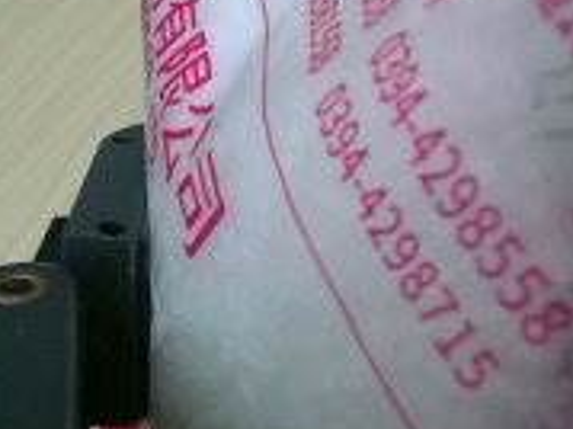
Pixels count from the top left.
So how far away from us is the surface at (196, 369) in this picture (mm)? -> 72 mm
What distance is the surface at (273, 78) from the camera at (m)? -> 0.071 m
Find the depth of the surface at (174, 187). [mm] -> 78 mm
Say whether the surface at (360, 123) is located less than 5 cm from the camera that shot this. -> No
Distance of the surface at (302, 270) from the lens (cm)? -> 6.5 cm
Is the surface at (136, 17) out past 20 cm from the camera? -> Yes
